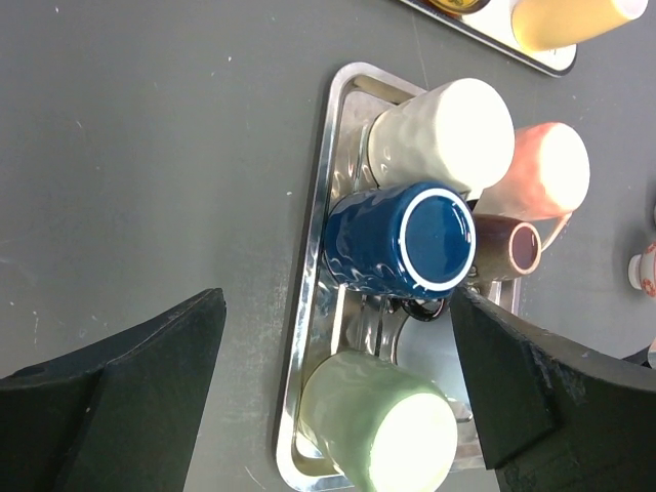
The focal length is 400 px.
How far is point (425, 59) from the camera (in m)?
0.384
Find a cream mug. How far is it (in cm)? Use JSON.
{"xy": [449, 135], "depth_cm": 28.2}
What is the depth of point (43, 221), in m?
0.235
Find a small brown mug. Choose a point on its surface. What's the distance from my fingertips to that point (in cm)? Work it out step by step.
Where the fingertips would meet: at (335, 298), depth ≈ 14.9 cm
Small brown mug: at (508, 243), depth ≈ 30.9 cm
Ahead = object depth - fingertip depth = 30.9 - 14.9 = 16.0 cm
Right of the fingertips ≈ 13.5 cm
Down from the fingertips ≈ -2.2 cm
Distance = √(ahead² + right² + down²) = √(16.0² + 13.5² + (-2.2)²) = 21.0 cm
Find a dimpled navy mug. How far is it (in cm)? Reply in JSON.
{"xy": [400, 241], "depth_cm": 25.7}
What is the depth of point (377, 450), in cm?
24.2
